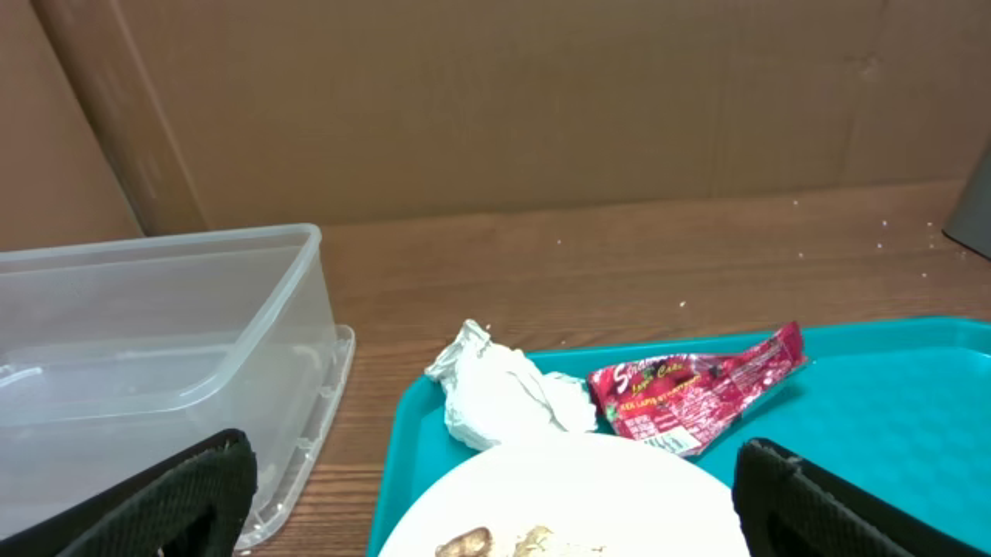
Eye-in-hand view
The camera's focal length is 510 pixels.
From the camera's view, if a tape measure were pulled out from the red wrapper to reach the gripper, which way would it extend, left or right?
Left
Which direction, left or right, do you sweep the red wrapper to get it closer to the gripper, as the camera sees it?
Left
